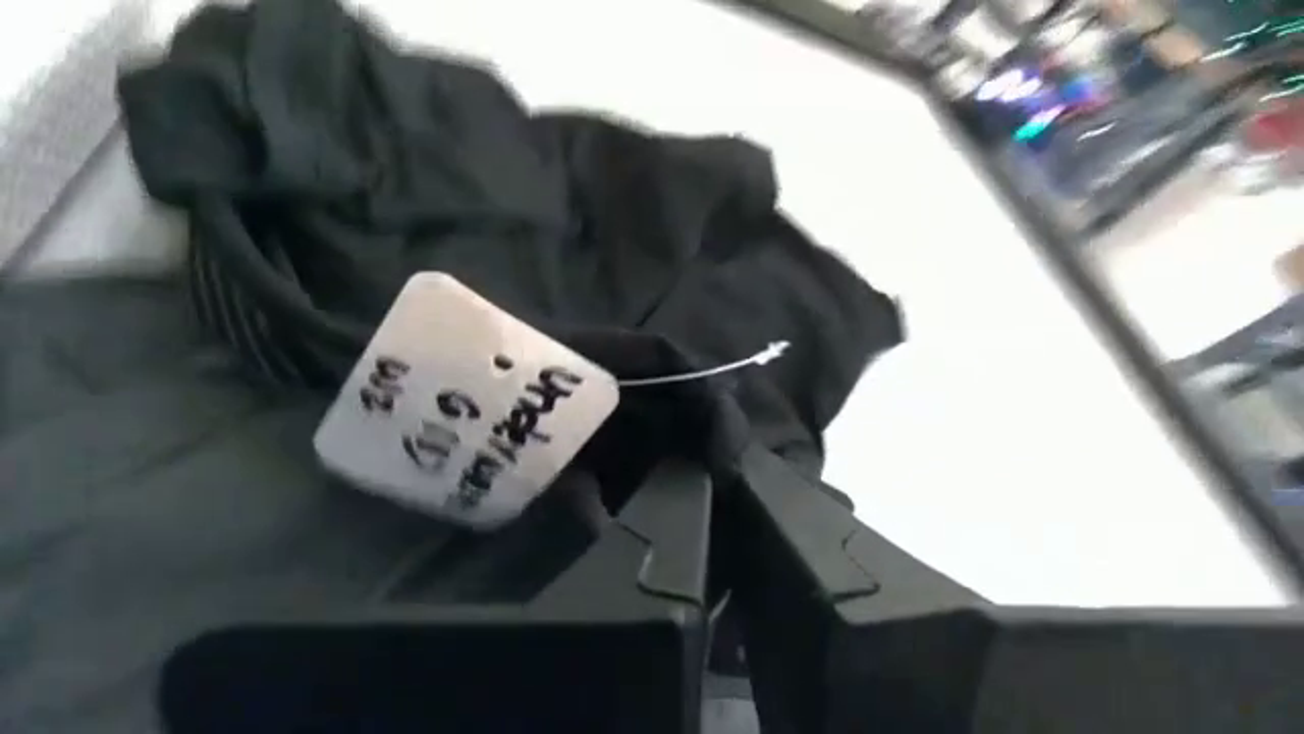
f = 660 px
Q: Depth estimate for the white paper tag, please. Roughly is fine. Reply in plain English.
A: 120 millimeters.
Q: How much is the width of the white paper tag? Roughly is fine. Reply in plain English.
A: About 40 millimeters.
